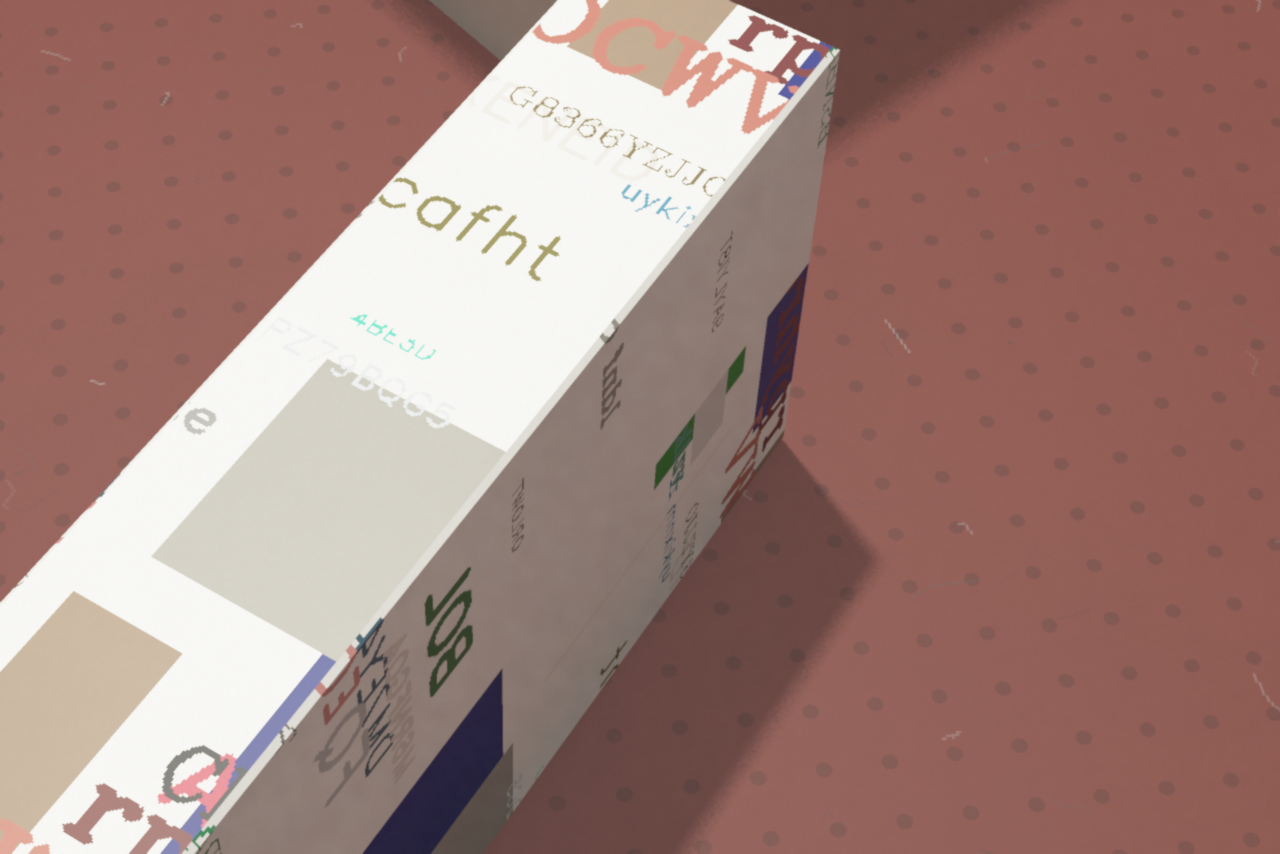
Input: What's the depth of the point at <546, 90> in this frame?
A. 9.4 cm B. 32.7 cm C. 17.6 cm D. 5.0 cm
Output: B.
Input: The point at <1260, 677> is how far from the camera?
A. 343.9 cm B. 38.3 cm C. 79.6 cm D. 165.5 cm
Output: B.
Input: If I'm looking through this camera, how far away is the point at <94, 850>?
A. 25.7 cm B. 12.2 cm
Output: A.
